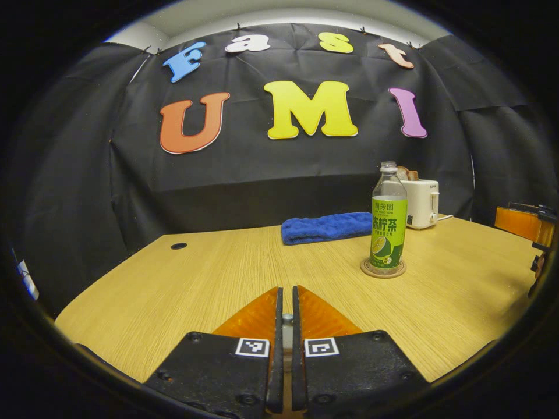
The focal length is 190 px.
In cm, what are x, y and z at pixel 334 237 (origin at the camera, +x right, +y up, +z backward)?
(13.7, -7.8, -44.6)

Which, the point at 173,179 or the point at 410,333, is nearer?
the point at 410,333

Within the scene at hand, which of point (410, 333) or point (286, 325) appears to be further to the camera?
point (410, 333)

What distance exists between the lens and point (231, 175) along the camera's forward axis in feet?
1.946

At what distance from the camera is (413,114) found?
0.549 meters

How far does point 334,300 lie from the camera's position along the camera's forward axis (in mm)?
217

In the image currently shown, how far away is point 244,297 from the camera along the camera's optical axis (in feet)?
0.795

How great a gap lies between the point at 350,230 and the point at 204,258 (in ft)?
1.203

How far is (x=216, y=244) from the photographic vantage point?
0.484 m

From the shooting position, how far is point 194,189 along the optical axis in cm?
59.3

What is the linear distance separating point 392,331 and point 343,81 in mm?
873

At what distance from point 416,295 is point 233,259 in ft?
1.168

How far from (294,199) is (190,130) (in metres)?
0.486

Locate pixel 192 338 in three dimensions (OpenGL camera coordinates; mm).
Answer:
(-43, -71, -62)

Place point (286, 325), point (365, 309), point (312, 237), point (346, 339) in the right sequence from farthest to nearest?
point (312, 237) > point (365, 309) > point (286, 325) > point (346, 339)

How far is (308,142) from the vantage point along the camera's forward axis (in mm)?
588

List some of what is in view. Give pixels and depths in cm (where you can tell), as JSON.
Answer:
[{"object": "water bottle", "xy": [388, 224]}, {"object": "wooden table", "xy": [193, 279], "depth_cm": 29.5}]

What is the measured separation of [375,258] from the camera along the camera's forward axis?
25.8 cm
